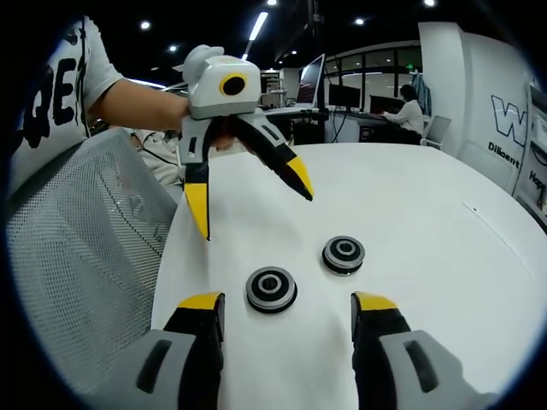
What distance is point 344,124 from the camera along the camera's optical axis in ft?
6.142

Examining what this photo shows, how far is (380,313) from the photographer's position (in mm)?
68

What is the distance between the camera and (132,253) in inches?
6.58

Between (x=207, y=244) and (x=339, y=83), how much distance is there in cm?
478.4

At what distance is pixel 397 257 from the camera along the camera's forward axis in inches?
6.85

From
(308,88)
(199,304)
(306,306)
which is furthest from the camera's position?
(308,88)

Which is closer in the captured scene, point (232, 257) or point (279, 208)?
point (232, 257)

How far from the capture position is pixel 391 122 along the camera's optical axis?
1.539 meters

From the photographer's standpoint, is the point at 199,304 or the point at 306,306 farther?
the point at 306,306

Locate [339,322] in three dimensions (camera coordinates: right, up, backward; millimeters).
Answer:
(48, -93, -124)

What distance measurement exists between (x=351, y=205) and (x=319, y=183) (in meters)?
0.089

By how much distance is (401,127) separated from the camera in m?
1.474

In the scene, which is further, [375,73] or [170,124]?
[375,73]

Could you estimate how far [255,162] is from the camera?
1.453ft

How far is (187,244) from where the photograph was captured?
209mm

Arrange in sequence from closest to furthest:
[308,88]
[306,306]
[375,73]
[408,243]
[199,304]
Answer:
[199,304] < [306,306] < [408,243] < [308,88] < [375,73]

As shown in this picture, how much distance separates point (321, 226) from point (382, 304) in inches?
6.15

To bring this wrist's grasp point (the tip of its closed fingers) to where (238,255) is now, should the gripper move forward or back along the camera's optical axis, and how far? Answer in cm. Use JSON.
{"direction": "forward", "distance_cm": 6.8}

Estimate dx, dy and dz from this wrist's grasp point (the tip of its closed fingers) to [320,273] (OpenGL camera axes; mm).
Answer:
(34, -1, -43)

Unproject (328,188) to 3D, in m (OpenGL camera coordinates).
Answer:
(0.084, 0.040, -0.316)

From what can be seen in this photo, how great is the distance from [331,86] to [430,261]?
2.534 m

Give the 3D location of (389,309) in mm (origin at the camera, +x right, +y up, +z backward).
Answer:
(54, -50, -69)

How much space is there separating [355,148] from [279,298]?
21.96 inches

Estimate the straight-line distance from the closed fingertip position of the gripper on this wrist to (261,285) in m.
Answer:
0.025

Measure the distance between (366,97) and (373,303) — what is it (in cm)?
440.7

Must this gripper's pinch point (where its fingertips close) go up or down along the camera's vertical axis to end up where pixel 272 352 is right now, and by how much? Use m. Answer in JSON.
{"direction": "down", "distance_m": 0.046}

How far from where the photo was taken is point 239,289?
0.157 meters
